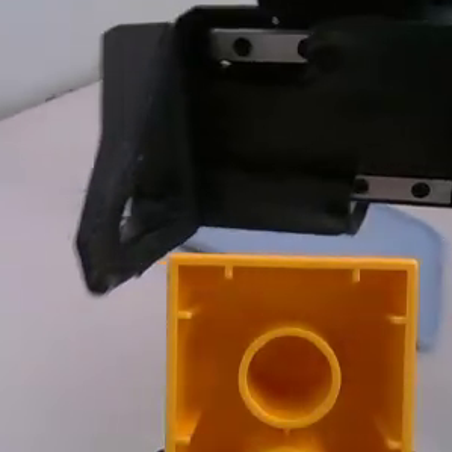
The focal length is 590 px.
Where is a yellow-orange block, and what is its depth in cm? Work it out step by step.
Pixel: (291, 404)
Endpoints: (167, 440), (412, 444)
Apparent size = sqrt((412 - 167)^2 + (444 - 440)^2) = 245 px
Physical size: about 3.1 cm
Distance = focal length * physical size / apparent size = 590 * 3.1 / 245 = 7.5 cm
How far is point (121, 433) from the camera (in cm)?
38.2
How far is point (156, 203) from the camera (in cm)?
17.3
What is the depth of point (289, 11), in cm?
17.7
